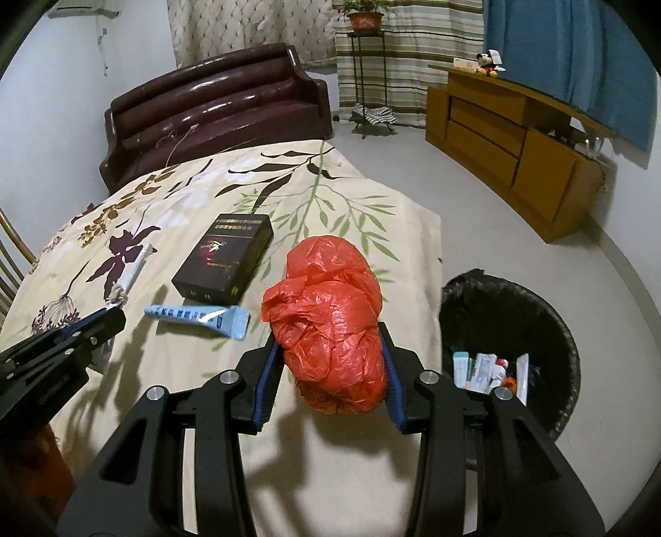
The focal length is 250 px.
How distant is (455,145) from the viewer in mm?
1481

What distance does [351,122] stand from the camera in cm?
225.9

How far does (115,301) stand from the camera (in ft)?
0.448

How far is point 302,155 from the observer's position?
1.268 feet

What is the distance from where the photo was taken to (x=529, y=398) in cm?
23.0

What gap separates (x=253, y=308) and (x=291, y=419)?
84mm

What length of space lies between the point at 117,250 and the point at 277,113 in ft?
5.973

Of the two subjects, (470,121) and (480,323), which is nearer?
(480,323)

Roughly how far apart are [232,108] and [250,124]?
0.469m

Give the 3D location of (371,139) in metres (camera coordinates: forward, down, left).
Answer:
(1.904, -1.052, -0.338)

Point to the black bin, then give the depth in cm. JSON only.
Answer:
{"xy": [512, 343], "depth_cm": 28.9}

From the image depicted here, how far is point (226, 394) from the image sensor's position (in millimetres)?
66

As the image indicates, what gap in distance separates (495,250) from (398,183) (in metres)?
0.680

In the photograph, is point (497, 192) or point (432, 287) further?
point (497, 192)

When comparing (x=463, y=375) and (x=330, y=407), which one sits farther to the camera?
(x=463, y=375)

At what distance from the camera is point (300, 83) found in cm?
180.1

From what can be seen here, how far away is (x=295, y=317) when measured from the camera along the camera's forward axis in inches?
3.70

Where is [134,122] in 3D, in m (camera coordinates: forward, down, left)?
(1.437, -1.252, 1.694)
